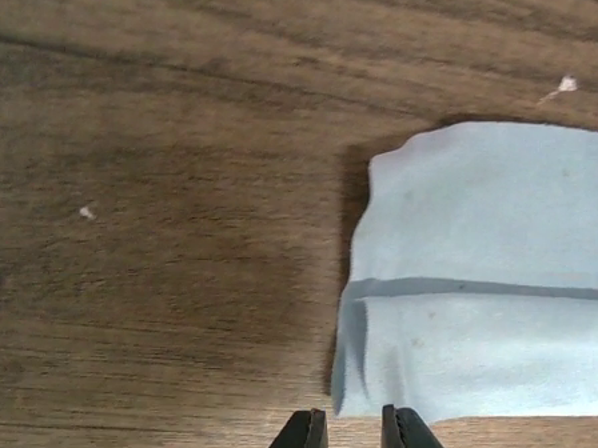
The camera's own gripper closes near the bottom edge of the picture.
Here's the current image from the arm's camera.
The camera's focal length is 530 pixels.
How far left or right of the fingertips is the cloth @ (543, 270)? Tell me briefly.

That's 4.8 cm to the right.

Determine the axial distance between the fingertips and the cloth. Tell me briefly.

Around 4.5 cm to go.

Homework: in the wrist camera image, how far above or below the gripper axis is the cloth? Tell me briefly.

A correction of 1.1 cm up.

